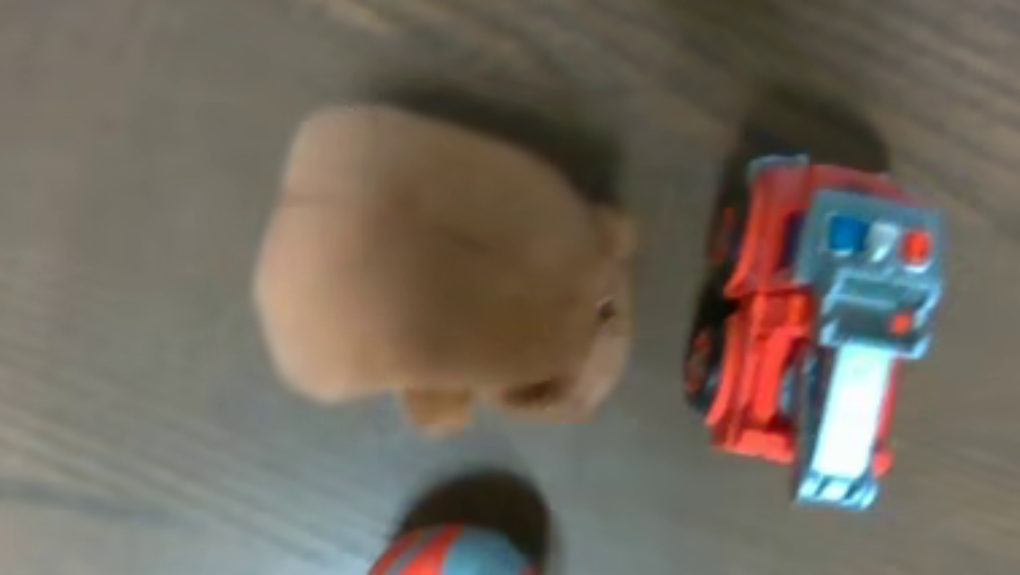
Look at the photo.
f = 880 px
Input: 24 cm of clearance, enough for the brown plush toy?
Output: Yes
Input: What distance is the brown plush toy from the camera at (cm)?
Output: 21.6 cm from the camera.
